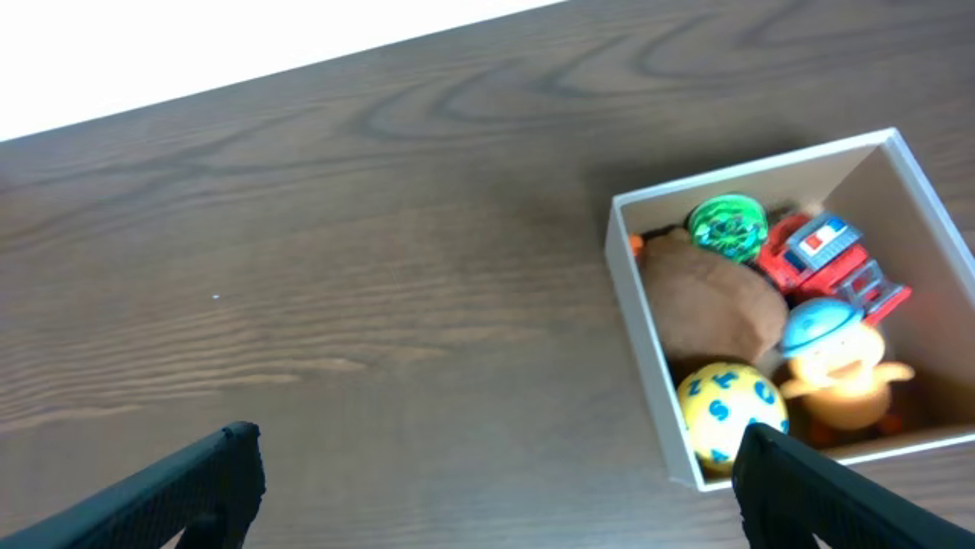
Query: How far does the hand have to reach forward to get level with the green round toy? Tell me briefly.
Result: Approximately 25.8cm.
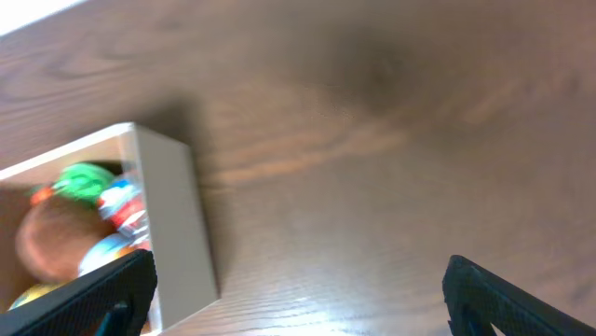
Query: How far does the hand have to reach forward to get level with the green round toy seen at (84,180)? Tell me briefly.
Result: Approximately 21.1cm.
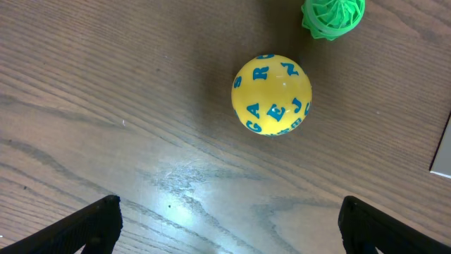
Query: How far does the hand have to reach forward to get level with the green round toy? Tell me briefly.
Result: Approximately 14.9cm.
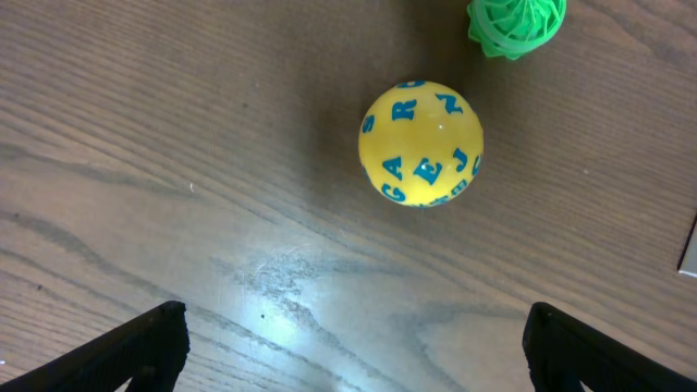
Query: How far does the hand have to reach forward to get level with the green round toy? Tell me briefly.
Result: Approximately 14.8cm.
